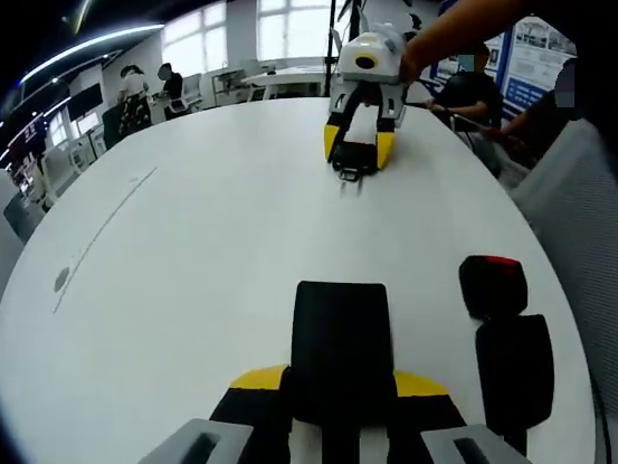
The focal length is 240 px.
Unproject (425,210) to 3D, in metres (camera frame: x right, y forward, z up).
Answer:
(0.115, 0.216, 0.023)

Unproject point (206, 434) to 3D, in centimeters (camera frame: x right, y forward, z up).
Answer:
(-3.4, 4.7, -5.9)

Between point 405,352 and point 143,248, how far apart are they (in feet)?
0.808

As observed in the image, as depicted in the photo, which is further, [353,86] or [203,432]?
[353,86]

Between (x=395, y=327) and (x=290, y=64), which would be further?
(x=290, y=64)

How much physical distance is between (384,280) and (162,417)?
0.183 metres

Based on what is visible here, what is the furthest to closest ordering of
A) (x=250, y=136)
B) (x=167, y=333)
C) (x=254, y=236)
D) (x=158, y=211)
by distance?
(x=250, y=136)
(x=158, y=211)
(x=254, y=236)
(x=167, y=333)

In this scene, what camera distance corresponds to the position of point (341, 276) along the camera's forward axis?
6.48 inches

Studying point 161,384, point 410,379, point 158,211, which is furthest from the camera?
point 158,211

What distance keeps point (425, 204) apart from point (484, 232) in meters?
0.070

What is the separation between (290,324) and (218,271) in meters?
0.073

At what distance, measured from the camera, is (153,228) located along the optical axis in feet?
0.717

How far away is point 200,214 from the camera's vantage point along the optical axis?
8.94 inches

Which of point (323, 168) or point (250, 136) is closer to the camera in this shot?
point (323, 168)

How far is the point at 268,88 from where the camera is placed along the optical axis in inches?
68.49

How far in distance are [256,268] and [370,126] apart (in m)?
0.347

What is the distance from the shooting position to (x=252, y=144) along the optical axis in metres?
0.348

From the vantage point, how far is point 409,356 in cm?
11.9

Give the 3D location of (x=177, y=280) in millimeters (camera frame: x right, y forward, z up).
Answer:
(-109, 169, -36)

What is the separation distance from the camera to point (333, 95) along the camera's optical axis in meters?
0.280

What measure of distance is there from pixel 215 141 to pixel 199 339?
0.357 metres

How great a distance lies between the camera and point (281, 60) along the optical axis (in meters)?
3.160

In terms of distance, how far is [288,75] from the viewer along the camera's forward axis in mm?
1588
